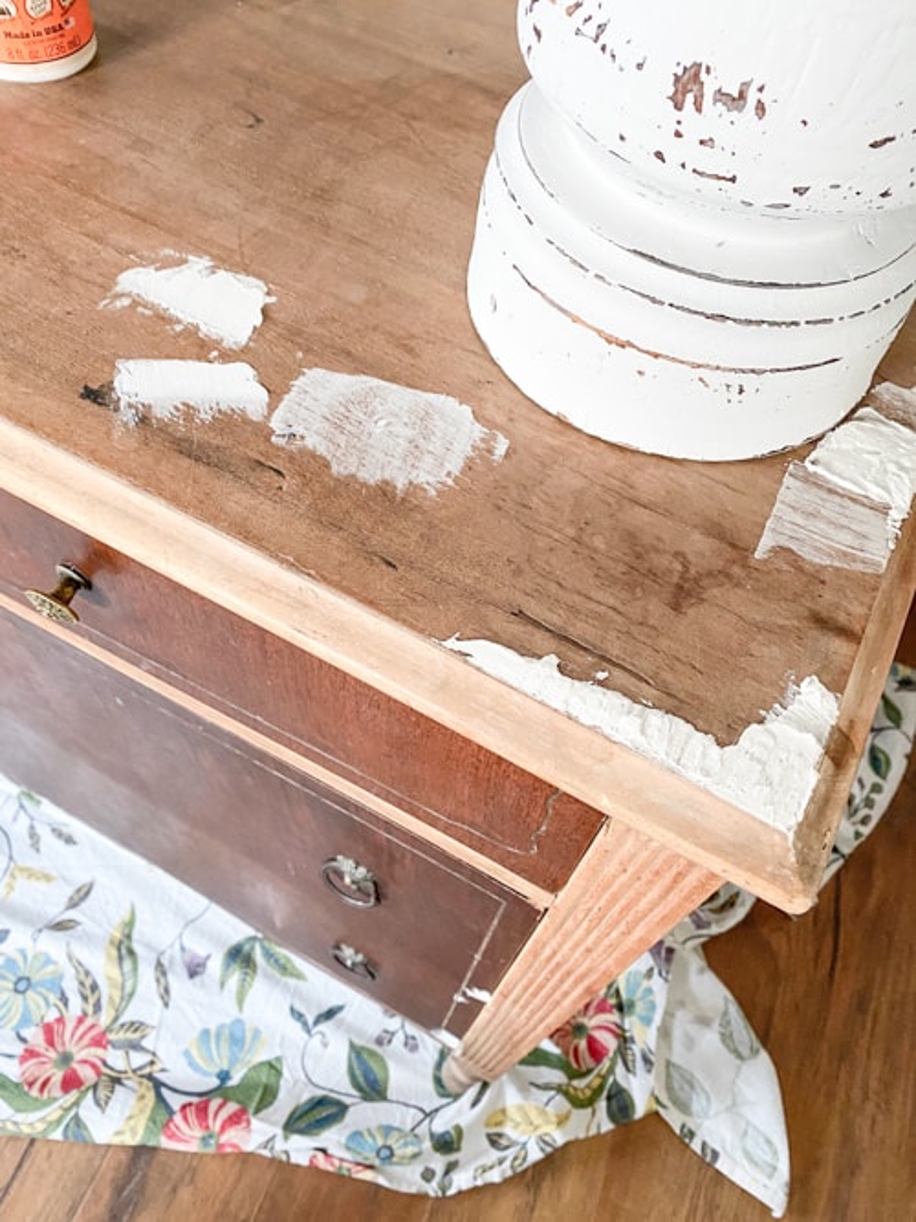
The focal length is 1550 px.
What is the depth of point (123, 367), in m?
1.212
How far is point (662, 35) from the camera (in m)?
0.952
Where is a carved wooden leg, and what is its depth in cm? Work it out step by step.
Pixel: (579, 946)
Edge pixels: (451, 1089), (671, 851)
Size in the image = √((671 - 451)² + (1089 - 851)²) = 324 px
Real size ≈ 28.0 cm
Depth = focal length · real size / size in the image = 1550 · 28.0 / 324 = 134.0 cm
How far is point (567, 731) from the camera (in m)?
1.087
